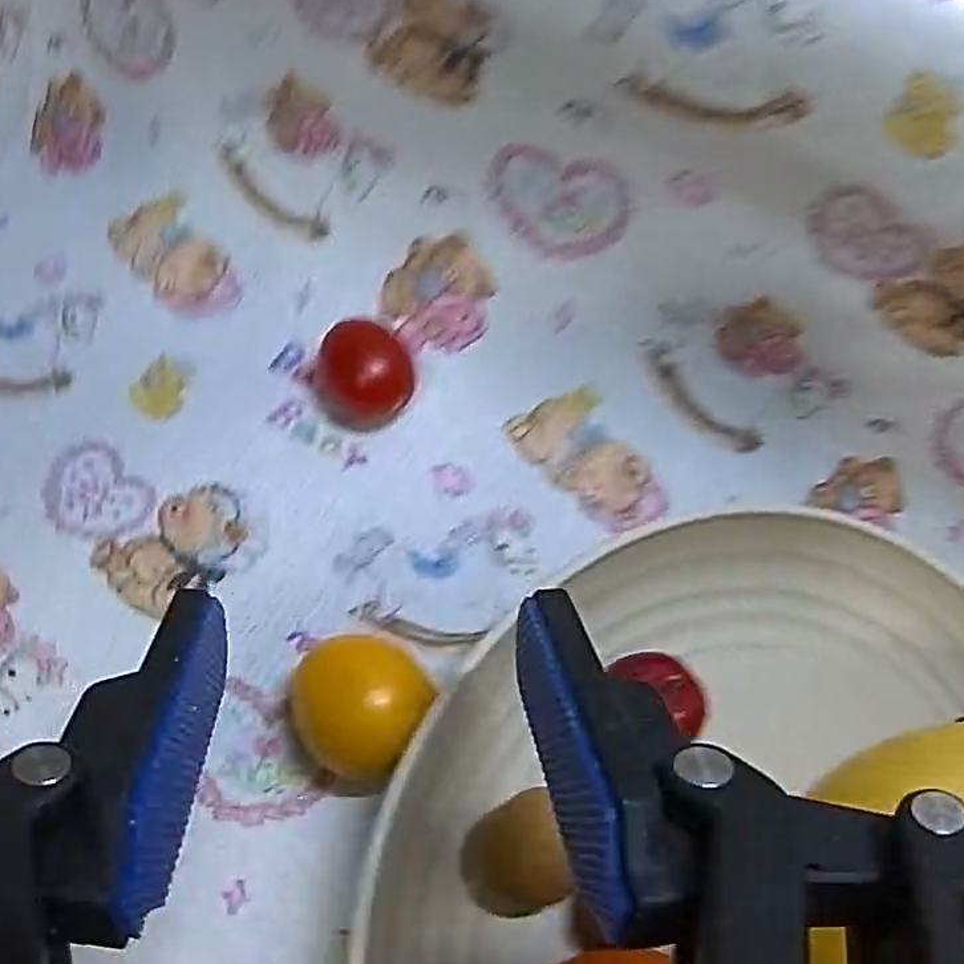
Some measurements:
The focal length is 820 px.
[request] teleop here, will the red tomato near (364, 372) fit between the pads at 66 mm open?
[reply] Yes.
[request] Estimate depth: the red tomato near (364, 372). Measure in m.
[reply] 0.20 m.
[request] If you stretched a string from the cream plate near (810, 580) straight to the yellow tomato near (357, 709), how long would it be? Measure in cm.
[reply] 12 cm.
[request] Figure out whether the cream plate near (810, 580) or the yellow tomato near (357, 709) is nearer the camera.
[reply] The yellow tomato.
